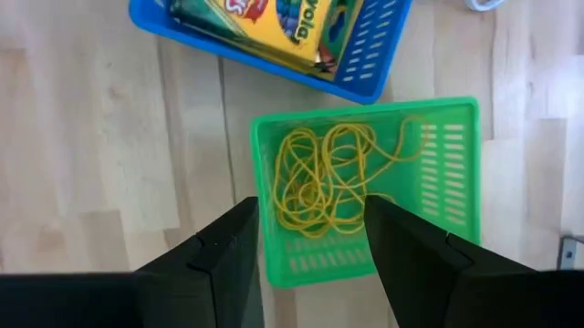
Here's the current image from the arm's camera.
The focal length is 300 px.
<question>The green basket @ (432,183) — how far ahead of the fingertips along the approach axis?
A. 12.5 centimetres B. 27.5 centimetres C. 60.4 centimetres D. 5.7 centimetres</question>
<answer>A.</answer>
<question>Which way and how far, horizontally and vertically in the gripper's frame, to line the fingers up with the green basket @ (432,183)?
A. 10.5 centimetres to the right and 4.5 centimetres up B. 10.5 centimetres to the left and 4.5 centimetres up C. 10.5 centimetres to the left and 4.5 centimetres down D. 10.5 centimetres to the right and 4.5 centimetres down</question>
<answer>D.</answer>
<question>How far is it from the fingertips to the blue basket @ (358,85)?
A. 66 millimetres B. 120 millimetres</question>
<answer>B.</answer>
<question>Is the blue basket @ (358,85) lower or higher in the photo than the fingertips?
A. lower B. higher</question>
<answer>B.</answer>
